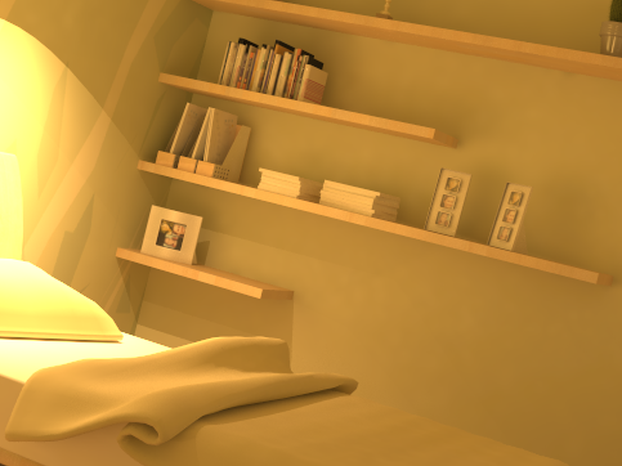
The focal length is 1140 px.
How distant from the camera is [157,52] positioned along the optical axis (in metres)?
5.01

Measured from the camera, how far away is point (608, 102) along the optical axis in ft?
14.8

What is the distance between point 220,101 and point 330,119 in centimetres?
69

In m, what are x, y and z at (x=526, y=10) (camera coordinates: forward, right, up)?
(4.68, 0.89, 0.92)

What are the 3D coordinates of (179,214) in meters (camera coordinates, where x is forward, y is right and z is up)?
(5.07, -0.58, 0.08)

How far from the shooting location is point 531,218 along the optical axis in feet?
15.1

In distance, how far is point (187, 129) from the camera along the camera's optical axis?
5.11m

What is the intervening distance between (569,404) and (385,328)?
2.72 ft

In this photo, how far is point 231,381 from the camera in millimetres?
2995

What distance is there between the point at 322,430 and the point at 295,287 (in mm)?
2068

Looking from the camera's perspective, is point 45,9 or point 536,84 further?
point 536,84

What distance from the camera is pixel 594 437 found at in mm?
4454

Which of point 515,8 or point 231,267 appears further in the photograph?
point 231,267

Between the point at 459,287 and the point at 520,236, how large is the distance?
38 cm

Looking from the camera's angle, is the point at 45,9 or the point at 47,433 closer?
the point at 47,433

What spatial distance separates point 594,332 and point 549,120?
870mm

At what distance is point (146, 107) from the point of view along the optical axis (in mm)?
5035

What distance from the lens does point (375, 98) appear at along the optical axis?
4.94 m

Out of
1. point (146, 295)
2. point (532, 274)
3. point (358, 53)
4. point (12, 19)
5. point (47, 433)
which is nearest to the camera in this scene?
point (47, 433)

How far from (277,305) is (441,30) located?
143cm

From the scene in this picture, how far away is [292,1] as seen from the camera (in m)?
5.15

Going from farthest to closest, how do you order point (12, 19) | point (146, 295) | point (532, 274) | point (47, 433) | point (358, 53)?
point (146, 295) → point (358, 53) → point (532, 274) → point (12, 19) → point (47, 433)

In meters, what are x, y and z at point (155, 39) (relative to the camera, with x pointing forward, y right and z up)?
(4.97, -0.68, 0.85)
